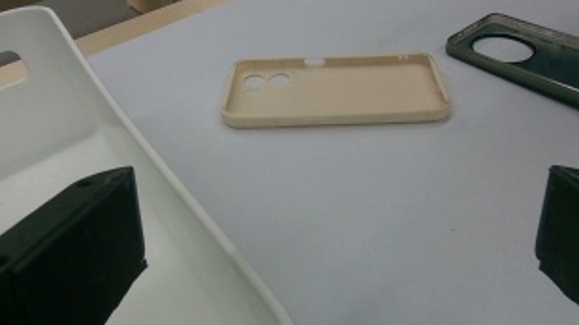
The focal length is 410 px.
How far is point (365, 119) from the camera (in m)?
0.293
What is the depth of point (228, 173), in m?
0.265
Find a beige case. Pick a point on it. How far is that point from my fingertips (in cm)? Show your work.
Where the fingertips would meet: pixel (340, 177), depth: about 11.4 cm
Beige case: pixel (376, 89), depth: about 32.8 cm
Forward = object depth - fingertip depth = 32.8 - 11.4 = 21.4 cm
Right of the fingertips: about 4.7 cm
Down from the fingertips: about -5.7 cm
Straight-line distance = sqrt(forward^2 + right^2 + down^2) = sqrt(21.4^2 + 4.7^2 + (-5.7)^2) = 22.6 cm
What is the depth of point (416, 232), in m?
0.226
